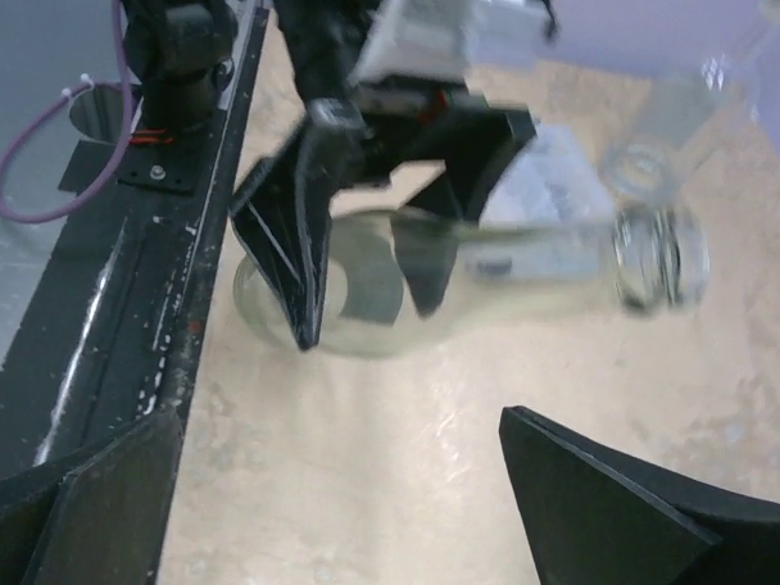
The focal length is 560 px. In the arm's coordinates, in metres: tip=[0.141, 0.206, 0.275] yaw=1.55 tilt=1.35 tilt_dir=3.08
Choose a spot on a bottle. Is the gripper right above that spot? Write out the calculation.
Bottle: pixel (431, 299)
Going straight down, the gripper lands at: (264, 570)
Gap right in the picture ≈ 0.075 m
Gap up in the picture ≈ 0.119 m
Picture right, in the arm's axes = (cos(yaw), sin(yaw)) = (cos(1.55), sin(1.55)) = (0.021, 1.000)
Picture up, in the arm's axes = (-sin(yaw), cos(yaw)) = (-1.000, 0.021)
Move = gap right × picture right + gap up × picture up = 0.075 × (0.021, 1.000) + 0.119 × (-1.000, 0.021) = (-0.117, 0.077) m
Goal = tip + move = (0.141, 0.206) + (-0.117, 0.077) = (0.024, 0.283) m
Distance to move = √((-0.117)² + 0.077²) = 0.140 m
Lined up (within 0.02 m)? 0.140 ≥ 0.02, so no
